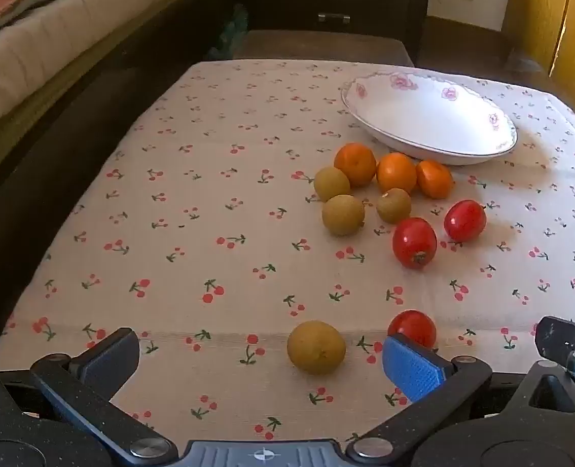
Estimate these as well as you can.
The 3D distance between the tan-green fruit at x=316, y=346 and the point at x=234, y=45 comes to 969 millimeters.
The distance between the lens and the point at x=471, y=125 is 367 millimeters.
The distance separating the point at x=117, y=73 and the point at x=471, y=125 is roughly 392 millimeters.
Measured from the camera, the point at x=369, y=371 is 191 millimeters away.
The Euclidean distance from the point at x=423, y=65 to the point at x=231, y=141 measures 1057 millimeters.
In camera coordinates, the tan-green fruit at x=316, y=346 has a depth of 179 millimeters.
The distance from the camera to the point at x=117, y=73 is 367 millimeters.
